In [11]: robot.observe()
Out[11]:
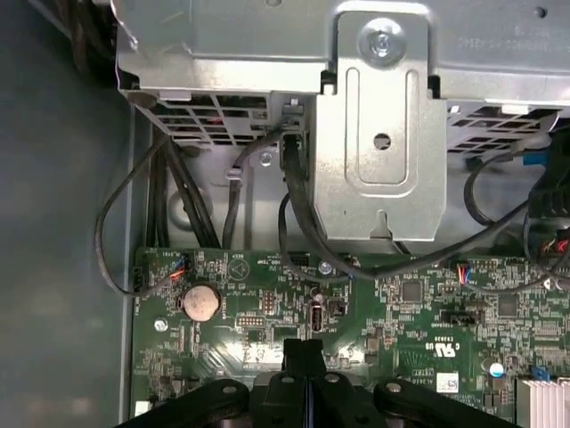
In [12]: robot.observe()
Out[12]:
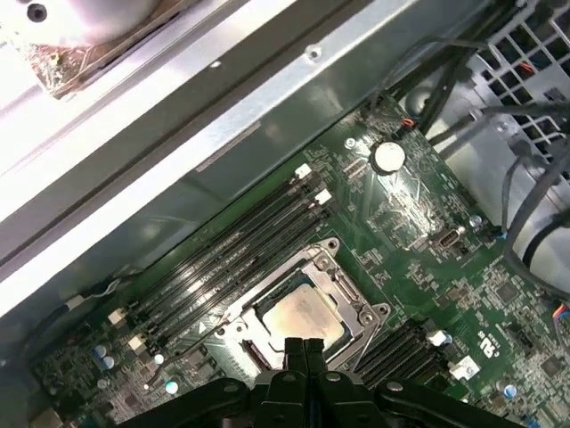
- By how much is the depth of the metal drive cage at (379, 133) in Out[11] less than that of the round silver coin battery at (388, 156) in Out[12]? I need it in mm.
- 107 millimeters
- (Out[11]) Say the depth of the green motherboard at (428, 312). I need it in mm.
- 207 millimeters
